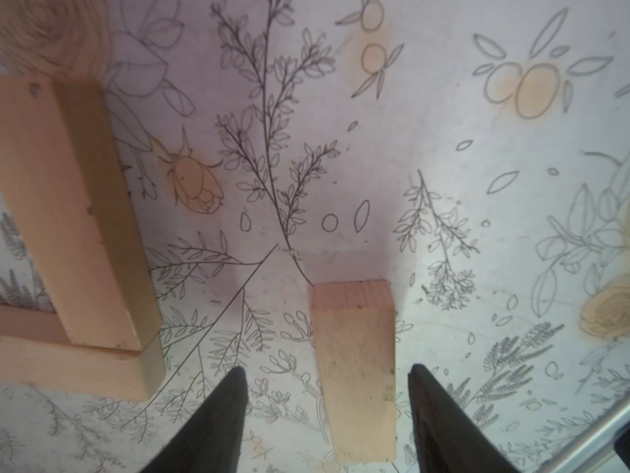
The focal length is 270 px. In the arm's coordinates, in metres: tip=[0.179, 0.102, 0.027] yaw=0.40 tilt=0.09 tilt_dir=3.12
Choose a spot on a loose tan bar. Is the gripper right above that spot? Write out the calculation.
Loose tan bar: at (354, 347)
Going straight down, the gripper lands at: (330, 369)
Offset right in the image ≈ 0.009 m
Offset up in the image ≈ 0.010 m
Image right, in the arm's axes = (cos(yaw), sin(yaw)) = (cos(0.40), sin(0.40)) = (0.921, 0.389)
Image up, in the arm's axes = (-sin(yaw), cos(yaw)) = (-0.389, 0.921)
Move = offset right × image right + offset up × image up = 0.009 × (0.921, 0.389) + 0.010 × (-0.389, 0.921) = (0.004, 0.013) m
Goal = tip + move = (0.179, 0.102) + (0.004, 0.013) = (0.183, 0.115) m
Distance to move = √(0.004² + 0.013²) = 0.014 m
Lined up (within 0.02 m)? 0.014 < 0.02, so yes
